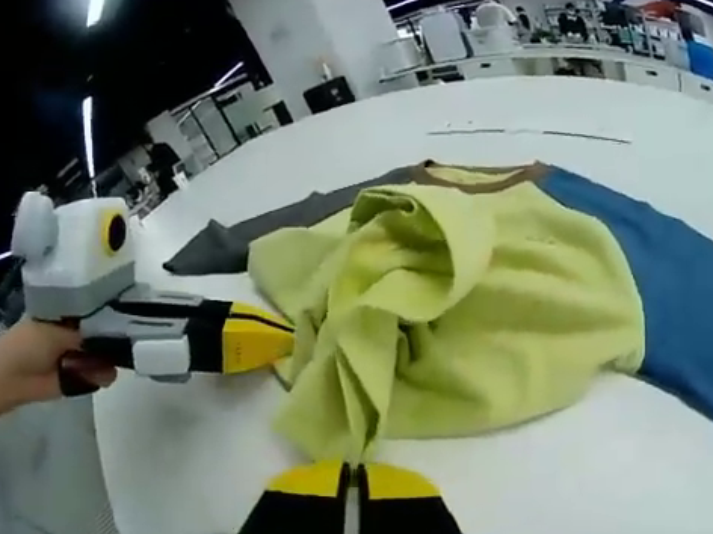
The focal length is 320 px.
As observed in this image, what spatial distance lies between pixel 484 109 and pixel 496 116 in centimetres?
6.7

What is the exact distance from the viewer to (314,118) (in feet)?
3.56

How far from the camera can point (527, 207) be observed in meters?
0.20

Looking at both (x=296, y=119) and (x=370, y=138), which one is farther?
(x=296, y=119)

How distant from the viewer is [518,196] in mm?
224

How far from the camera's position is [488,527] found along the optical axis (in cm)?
7.9

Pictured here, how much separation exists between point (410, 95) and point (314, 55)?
2.24m

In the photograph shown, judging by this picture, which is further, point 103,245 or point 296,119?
point 296,119

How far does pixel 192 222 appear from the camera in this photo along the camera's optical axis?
0.62 meters

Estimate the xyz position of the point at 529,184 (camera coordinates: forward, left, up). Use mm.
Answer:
(231, -142, 72)

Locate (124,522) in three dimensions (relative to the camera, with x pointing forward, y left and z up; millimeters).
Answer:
(121, 163, -170)

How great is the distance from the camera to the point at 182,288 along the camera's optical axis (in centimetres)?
35.8

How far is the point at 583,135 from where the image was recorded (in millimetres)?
293

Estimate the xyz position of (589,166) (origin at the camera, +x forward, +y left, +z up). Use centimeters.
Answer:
(23.8, -22.4, 10.6)

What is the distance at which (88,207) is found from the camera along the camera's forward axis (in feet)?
0.43

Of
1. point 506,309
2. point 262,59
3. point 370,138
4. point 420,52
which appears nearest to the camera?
point 506,309

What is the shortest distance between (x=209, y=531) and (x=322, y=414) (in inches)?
3.83

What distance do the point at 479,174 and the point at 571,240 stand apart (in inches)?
5.37

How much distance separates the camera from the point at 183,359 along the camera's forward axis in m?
0.14

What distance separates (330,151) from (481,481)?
56.7 centimetres

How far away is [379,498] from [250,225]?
0.39 meters

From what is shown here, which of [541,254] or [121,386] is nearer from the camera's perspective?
[541,254]

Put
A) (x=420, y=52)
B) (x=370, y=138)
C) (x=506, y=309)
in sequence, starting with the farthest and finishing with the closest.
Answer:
(x=420, y=52) → (x=370, y=138) → (x=506, y=309)
